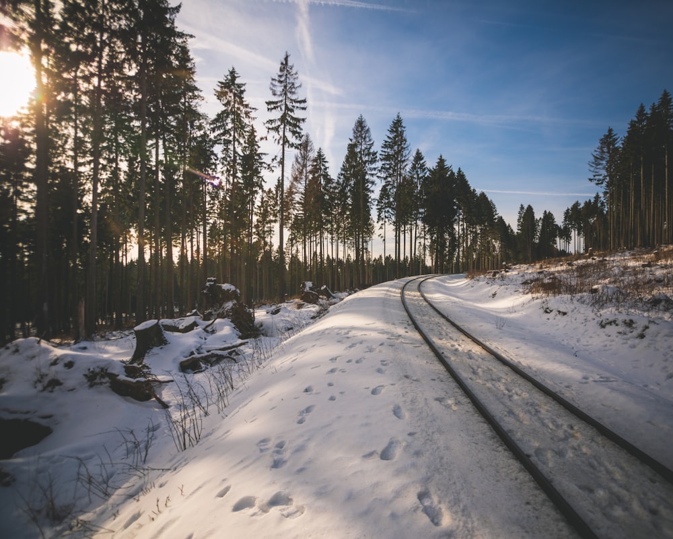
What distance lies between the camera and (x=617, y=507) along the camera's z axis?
2146mm

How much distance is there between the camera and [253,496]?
7.70 feet

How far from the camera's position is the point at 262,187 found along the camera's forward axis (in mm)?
25188

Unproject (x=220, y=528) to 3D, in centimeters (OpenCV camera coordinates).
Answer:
(-91, 204, 207)

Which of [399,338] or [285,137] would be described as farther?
[285,137]

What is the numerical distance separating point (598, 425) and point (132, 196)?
25.8 metres

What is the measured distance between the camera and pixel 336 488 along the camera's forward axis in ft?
7.55

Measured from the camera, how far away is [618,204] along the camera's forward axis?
36.8 m

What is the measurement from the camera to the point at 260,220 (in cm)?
3569

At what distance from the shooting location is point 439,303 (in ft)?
42.9

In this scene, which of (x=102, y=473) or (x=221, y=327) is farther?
(x=221, y=327)

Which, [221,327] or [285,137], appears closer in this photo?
[221,327]

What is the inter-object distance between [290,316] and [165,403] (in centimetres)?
785

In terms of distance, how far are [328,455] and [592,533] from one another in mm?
2061

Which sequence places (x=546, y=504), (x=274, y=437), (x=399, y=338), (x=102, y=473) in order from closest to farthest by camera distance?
(x=546, y=504) < (x=274, y=437) < (x=102, y=473) < (x=399, y=338)

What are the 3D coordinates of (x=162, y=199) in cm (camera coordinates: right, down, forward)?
(-1340, -542, 2020)

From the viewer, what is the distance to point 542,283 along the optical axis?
12.0 meters

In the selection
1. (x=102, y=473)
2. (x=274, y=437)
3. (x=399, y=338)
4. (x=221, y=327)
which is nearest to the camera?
(x=274, y=437)

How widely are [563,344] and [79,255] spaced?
33.2 metres

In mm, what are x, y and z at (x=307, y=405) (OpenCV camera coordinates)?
(-413, 1968, 3787)

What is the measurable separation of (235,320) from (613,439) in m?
11.0

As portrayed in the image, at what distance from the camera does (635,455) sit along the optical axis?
270cm

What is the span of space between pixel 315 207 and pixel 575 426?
28.1 m
